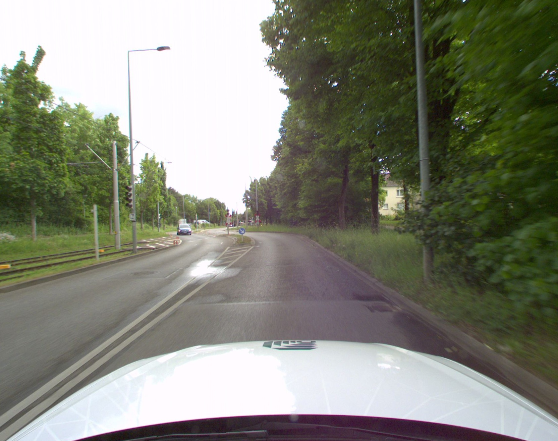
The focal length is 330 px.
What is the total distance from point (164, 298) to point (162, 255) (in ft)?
31.7

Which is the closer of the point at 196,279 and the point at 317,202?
the point at 196,279

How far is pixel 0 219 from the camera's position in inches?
987

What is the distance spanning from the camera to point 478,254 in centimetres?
544

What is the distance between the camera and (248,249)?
16.6 metres

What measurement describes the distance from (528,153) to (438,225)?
1561mm

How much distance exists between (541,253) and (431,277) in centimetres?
279

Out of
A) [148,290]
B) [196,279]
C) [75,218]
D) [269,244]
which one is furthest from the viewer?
[75,218]

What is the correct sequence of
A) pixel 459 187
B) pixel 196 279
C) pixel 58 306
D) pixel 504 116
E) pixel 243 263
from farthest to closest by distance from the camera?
pixel 243 263 → pixel 196 279 → pixel 58 306 → pixel 459 187 → pixel 504 116

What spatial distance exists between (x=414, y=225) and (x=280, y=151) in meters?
32.8

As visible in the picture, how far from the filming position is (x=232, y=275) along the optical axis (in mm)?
8928

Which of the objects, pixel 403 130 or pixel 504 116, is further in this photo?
pixel 403 130

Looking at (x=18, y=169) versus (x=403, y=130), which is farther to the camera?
(x=18, y=169)

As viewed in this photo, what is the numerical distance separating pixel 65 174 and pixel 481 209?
24738 mm

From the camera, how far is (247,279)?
322 inches

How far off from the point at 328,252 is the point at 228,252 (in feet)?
16.7

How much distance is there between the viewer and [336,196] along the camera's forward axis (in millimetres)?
24455

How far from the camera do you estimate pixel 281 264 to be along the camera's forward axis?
10555mm

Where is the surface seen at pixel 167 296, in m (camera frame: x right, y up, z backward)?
(-2.23, -1.51, -6.58)

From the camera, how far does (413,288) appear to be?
19.2 ft

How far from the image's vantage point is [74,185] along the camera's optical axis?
30.9 meters

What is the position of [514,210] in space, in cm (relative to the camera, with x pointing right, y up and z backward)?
(374, 16, -510)

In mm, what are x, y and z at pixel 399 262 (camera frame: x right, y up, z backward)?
(3049, -1036, -8168)
